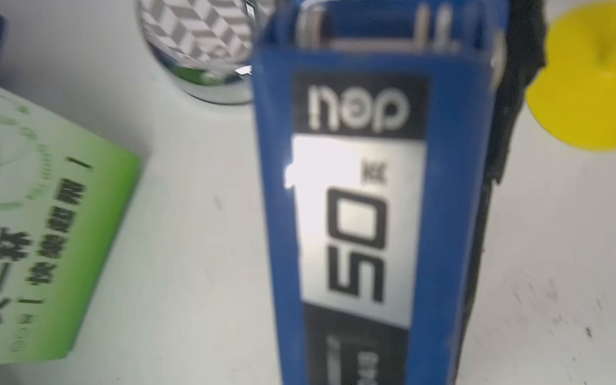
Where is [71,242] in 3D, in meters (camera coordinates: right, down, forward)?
(-0.131, 0.028, 0.224)

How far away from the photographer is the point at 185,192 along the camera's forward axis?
251 millimetres

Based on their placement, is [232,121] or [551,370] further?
[232,121]

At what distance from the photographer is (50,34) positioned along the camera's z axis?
0.333m

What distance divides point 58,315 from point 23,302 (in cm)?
2.3

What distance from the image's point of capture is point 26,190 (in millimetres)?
200

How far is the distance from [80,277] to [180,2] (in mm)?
171

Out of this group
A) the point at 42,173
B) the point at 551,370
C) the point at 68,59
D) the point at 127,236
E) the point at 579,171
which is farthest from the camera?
the point at 68,59

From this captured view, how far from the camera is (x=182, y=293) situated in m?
0.228

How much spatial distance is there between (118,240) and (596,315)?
0.271 metres

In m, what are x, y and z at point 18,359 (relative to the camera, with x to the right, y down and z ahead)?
(-0.152, 0.083, 0.204)

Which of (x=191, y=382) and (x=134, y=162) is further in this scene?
(x=134, y=162)

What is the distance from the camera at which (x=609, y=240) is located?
0.560 feet

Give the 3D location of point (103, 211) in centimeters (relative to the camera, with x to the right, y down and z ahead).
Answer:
(-12.1, 1.3, 24.0)

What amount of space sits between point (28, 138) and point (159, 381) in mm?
133

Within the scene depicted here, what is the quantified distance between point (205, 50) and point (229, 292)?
13.9cm

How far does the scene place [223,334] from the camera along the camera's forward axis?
21.2 cm

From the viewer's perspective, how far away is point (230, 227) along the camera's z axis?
233 mm

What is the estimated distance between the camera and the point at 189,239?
23.9 cm

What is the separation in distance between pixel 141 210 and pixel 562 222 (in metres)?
0.243

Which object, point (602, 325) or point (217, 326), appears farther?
point (217, 326)

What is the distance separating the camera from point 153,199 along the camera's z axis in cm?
25.7

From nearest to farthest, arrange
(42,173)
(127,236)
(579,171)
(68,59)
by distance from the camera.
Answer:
1. (579,171)
2. (42,173)
3. (127,236)
4. (68,59)
